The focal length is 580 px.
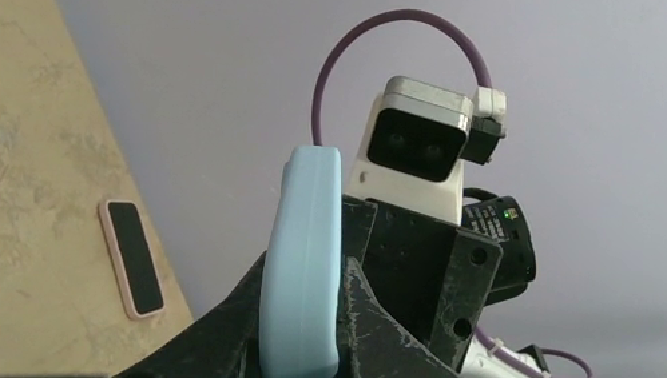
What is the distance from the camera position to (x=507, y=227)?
0.342 m

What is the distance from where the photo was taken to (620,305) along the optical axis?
2.609ft

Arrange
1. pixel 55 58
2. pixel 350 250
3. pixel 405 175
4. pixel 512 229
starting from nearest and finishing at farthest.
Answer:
1. pixel 350 250
2. pixel 405 175
3. pixel 512 229
4. pixel 55 58

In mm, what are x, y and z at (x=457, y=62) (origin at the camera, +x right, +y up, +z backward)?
(166, 170, -759)

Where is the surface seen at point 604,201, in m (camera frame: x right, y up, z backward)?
(0.369, -0.016, -0.774)

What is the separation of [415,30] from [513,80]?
0.149m

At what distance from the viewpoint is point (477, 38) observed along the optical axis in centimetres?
75.3

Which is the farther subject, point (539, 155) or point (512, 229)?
point (539, 155)

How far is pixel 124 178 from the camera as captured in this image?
79.4 cm

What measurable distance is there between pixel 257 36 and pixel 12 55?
298 millimetres

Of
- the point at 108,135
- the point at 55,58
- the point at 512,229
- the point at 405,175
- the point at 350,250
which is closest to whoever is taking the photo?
the point at 350,250

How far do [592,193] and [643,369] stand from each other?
266mm

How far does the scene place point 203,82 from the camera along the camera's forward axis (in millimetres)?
801

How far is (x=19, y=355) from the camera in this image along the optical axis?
0.519 meters

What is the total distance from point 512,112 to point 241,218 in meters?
0.407

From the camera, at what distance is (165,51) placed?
79.9cm

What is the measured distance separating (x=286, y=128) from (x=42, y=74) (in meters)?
0.313

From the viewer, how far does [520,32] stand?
74.6 centimetres

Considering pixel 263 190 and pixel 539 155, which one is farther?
pixel 263 190

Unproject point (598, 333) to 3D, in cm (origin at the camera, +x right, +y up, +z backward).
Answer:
(37.3, -20.3, -80.6)

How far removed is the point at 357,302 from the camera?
0.107m

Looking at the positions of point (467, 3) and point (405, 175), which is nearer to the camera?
point (405, 175)
